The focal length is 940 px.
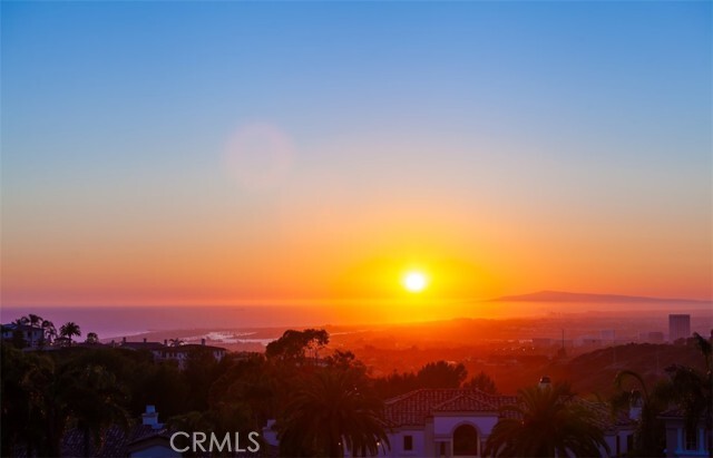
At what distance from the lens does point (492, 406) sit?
44.8 metres

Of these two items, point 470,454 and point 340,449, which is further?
point 470,454

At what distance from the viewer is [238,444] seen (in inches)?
1567

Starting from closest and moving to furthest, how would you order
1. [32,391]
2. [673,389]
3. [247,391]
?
[32,391] < [673,389] < [247,391]

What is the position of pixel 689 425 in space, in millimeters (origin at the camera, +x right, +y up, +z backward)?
(13833, -8156, -39250)

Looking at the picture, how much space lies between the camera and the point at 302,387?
120 ft

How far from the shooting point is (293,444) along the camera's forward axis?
3547 centimetres

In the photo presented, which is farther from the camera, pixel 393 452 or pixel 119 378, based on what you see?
pixel 119 378

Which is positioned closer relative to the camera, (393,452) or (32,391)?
(32,391)

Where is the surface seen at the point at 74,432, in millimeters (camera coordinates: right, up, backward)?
(-13628, -9838, -45531)

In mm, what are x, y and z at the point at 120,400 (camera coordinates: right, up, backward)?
(-9388, -6836, -37594)

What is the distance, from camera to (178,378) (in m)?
71.6

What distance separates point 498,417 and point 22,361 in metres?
21.6

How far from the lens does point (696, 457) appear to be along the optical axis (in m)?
39.4

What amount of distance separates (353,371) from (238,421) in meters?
6.56

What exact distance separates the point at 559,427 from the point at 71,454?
22.3 metres

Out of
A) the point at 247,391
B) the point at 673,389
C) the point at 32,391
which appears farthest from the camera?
the point at 247,391

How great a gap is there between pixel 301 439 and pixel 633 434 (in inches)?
739

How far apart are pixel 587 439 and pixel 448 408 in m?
11.9

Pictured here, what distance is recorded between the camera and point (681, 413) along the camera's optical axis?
4103 centimetres

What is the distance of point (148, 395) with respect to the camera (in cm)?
6806

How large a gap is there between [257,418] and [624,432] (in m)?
22.8

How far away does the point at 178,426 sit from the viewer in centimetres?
3947
